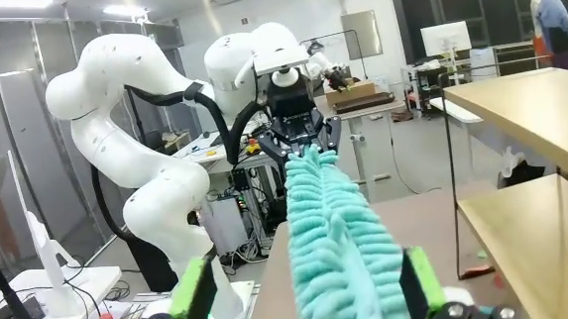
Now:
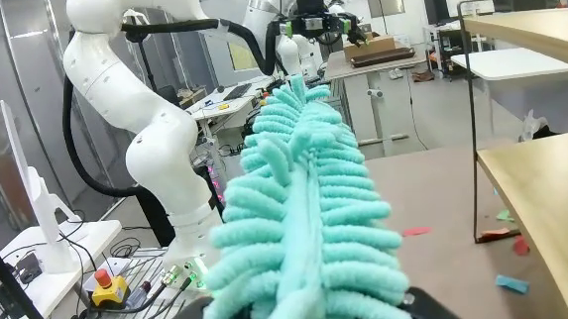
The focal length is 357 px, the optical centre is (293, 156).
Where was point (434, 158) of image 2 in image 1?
[418, 203]
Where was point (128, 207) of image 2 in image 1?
[115, 250]
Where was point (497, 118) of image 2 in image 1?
[476, 153]
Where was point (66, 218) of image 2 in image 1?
[66, 263]
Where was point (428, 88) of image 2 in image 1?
[408, 128]
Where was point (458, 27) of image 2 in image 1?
[436, 67]
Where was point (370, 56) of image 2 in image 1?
[352, 102]
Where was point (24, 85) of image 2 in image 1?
[12, 126]
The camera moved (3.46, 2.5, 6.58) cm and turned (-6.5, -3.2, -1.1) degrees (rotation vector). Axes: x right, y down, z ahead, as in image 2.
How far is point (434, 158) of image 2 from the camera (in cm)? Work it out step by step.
In image 1: (418, 203)
Lens distortion: too large to triangulate
Depth by eye ≈ 81.1 cm
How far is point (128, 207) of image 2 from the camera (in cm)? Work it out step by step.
In image 1: (115, 250)
Lens distortion: too large to triangulate
Depth by eye ≈ 328.2 cm
